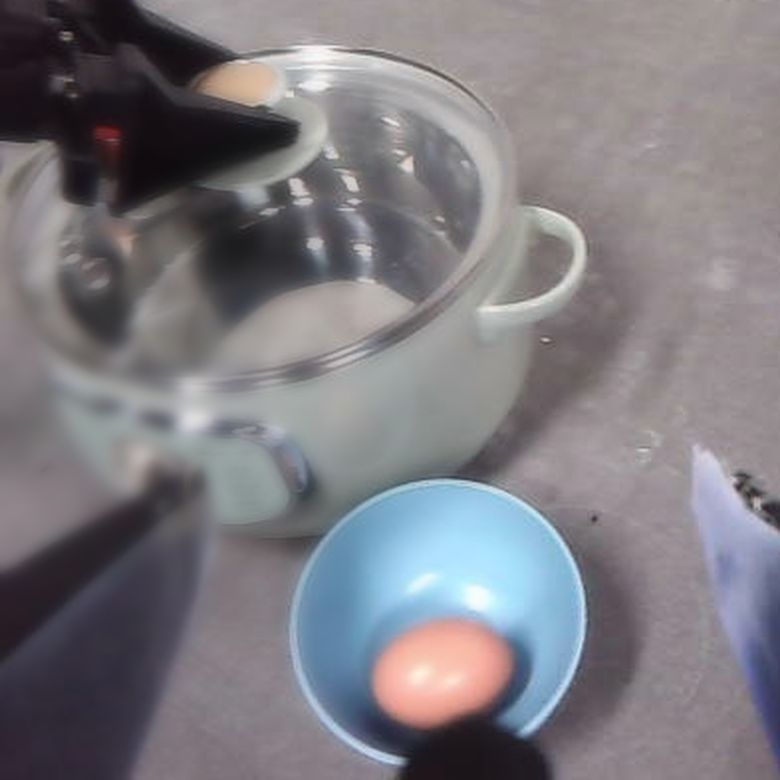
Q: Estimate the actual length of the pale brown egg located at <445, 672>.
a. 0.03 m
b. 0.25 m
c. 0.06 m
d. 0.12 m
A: c. 0.06 m
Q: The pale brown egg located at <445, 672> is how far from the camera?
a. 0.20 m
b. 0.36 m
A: b. 0.36 m
